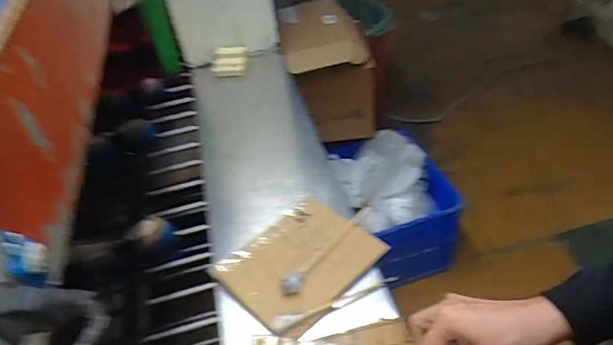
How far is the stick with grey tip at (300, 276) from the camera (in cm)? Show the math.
Opposite edges: (281, 290), (370, 208)
Actual size: about 18.3 cm
Apparent size = sqrt((370 - 281)^2 + (290 - 208)^2) = 121 px
Focal length: about 460 px
Depth = focal length * actual size / apparent size = 460 * 18.3 / 121 = 69.6 cm
